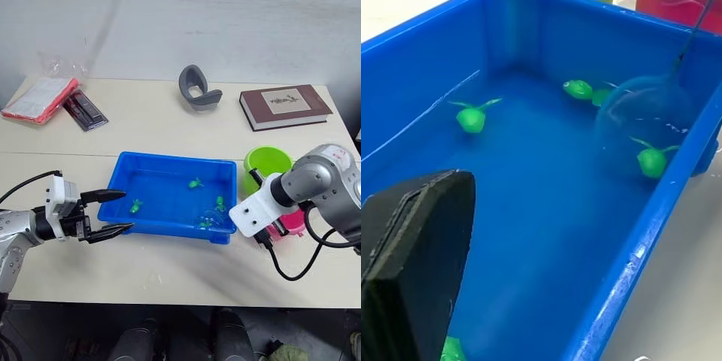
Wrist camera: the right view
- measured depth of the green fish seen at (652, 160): 10.3in.
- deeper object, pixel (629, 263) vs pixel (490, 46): Pixel (490, 46).
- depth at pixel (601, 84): 12.0in.
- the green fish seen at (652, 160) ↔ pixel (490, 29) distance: 6.0in.
